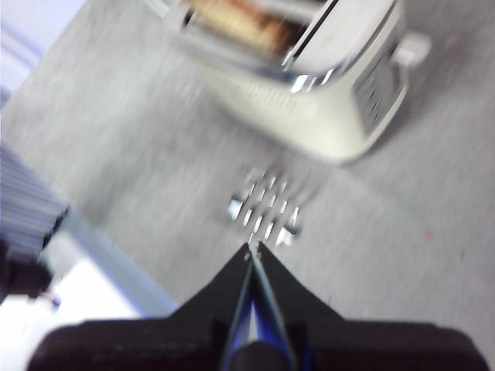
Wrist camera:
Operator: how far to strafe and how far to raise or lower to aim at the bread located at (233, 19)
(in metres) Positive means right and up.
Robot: -0.020, +0.097
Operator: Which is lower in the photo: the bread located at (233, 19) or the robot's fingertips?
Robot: the robot's fingertips
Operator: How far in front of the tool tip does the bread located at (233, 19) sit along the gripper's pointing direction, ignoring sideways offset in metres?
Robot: 0.260
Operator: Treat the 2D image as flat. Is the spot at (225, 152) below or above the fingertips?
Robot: above
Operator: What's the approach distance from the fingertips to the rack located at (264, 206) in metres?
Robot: 0.323
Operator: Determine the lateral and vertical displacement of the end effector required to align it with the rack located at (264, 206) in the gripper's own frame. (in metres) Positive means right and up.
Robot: +0.015, -0.126
